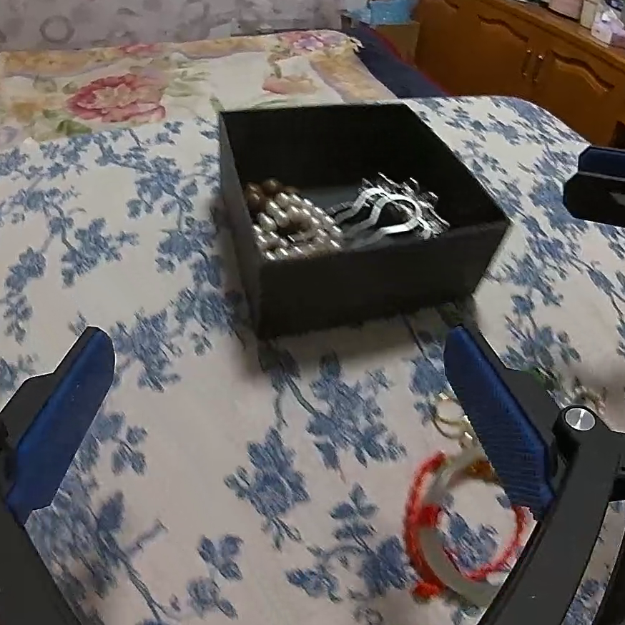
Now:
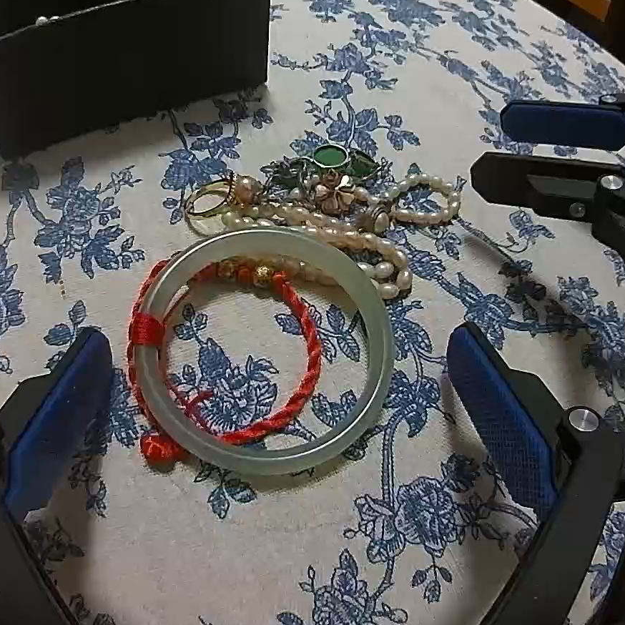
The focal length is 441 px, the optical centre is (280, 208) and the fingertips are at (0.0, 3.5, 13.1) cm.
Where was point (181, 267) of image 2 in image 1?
[450, 468]
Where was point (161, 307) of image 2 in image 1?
[435, 498]
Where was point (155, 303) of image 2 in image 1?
[431, 495]
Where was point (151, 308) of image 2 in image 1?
[429, 498]
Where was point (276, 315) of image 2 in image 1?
[497, 495]
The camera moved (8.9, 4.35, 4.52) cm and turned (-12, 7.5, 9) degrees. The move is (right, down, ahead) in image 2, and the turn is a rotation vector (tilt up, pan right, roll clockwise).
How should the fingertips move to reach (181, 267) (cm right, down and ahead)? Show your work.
Same point in image 1: (450, 468)
Lens distortion: too large to triangulate
Depth ≈ 12.5 cm
Right of the camera = (x - centre x) × depth / focal length = (181 - 280) × 12.5 / 441 = -2.8 cm
Down from the camera = (y - centre y) × depth / focal length = (267 - 208) × 12.5 / 441 = 1.7 cm
From the fingertips = (right, down, depth) - fingertips = (-2.8, 1.7, 12.5) - (0.0, 3.5, 13.1) = (-2.8, -1.8, -0.6) cm
Would the fingertips close on that exact spot? no
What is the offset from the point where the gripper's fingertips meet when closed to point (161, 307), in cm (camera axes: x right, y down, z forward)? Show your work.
Same point in image 1: (435, 498)
Lens distortion: too large to triangulate
Depth ≈ 11.8 cm
Right of the camera ≈ -3.3 cm
Down from the camera ≈ 2.8 cm
From the fingertips = (right, down, depth) - fingertips = (-3.3, 2.8, 11.8) - (0.0, 3.5, 13.1) = (-3.3, -0.7, -1.3) cm
Would the fingertips close on that exact spot? maybe
